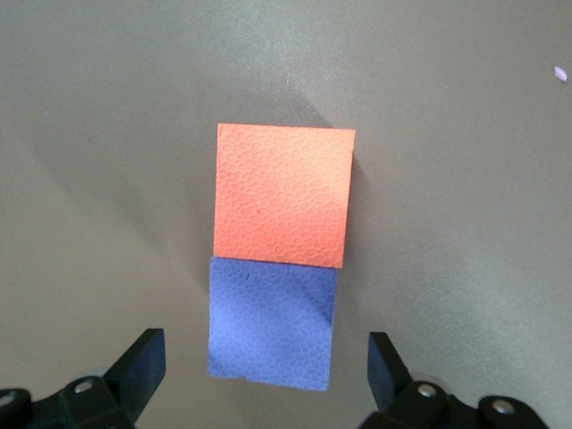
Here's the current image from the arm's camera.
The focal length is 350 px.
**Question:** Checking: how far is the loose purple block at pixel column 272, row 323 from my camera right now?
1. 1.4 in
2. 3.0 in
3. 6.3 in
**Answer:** 3

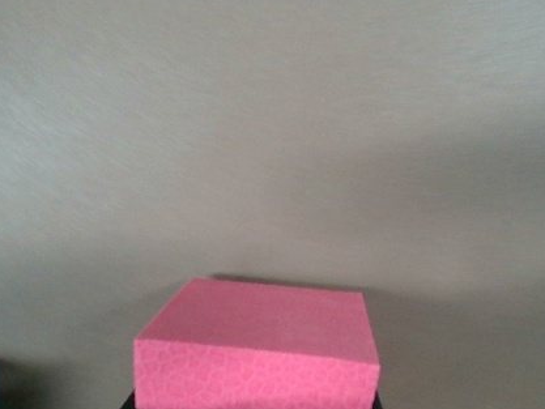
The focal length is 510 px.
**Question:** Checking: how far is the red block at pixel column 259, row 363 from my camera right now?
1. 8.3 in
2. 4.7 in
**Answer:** 2

